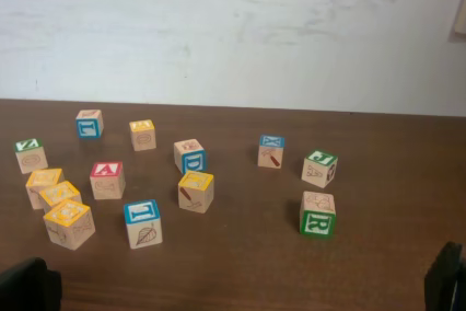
### Before grasping the cube at x=141, y=211, should you move the gripper right? Yes or no?
no

### would 35 centimeters of forward travel leave the gripper short of the cube at x=141, y=211
Yes or no?
no

